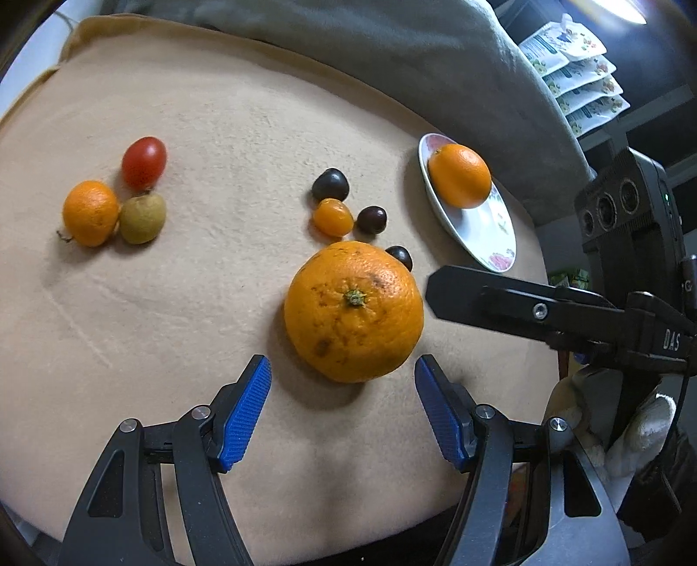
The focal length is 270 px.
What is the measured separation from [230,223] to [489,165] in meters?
0.39

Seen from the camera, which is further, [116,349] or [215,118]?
[215,118]

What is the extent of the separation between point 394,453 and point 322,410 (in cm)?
6.8

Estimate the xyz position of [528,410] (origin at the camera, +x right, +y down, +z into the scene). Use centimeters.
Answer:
(25.9, 17.0, 28.1)

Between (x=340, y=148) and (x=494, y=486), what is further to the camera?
(x=340, y=148)

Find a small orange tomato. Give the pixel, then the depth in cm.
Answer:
(333, 217), 17.3 cm

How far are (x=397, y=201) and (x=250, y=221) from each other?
14.0 centimetres

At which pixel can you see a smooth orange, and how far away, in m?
[460,175], 0.229 m

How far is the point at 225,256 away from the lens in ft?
0.47

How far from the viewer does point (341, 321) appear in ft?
0.38

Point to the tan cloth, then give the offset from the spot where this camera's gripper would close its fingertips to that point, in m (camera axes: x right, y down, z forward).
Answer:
(183,305), offset (-0.085, -0.026, -0.006)

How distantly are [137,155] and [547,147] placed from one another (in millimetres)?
489

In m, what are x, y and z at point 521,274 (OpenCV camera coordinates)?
(0.282, -0.023, 0.358)

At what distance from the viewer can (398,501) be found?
152 millimetres

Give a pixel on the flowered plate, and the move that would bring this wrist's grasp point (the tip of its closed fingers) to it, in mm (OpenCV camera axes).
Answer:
(484, 235), offset (174, -101, 165)

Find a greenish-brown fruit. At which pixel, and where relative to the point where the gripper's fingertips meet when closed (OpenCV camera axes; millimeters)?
[143,219], offset (-103, -71, -24)

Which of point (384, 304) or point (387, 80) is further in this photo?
point (387, 80)

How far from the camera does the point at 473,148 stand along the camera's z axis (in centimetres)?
32.3

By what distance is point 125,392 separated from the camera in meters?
0.09

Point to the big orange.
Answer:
(353, 311)

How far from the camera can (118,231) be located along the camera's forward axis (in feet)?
0.36

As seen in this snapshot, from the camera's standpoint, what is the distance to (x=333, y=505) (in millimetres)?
129

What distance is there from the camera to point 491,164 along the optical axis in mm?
347
